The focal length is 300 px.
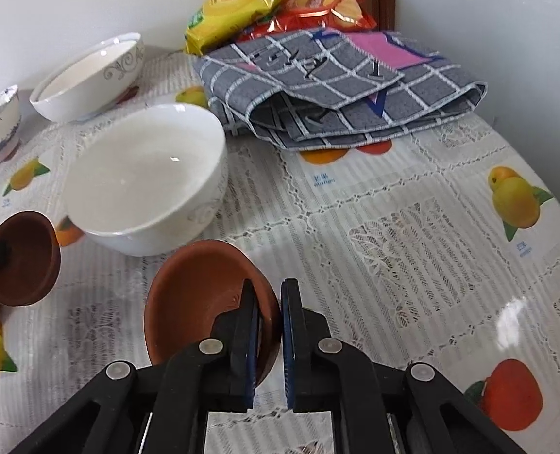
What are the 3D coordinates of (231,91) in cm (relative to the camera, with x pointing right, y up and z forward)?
(-3.7, 10.5, 21.3)

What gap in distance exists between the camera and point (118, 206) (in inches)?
8.03

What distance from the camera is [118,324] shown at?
175 millimetres

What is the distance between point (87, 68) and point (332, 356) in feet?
1.787

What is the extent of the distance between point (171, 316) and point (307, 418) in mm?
90

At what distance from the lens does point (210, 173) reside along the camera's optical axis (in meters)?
0.162

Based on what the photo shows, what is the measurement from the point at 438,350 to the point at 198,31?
445 millimetres

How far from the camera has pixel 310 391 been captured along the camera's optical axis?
0.223ft

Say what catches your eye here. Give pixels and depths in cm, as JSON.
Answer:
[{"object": "plain white bowl", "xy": [148, 177], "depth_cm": 22.1}, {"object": "lighter brown clay bowl", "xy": [206, 298], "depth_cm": 12.9}, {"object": "folded grey checked cloth", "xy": [341, 89], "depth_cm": 25.0}]

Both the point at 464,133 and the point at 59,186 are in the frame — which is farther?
the point at 59,186

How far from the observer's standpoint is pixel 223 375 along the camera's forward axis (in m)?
0.072

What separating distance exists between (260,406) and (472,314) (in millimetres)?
138

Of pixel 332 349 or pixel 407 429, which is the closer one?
pixel 407 429

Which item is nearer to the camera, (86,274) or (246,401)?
(246,401)

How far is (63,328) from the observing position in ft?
0.572

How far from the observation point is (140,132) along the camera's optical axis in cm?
21.3

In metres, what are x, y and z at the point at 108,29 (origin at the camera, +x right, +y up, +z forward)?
(-0.297, 0.340, 0.372)

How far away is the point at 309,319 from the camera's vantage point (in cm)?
9.6
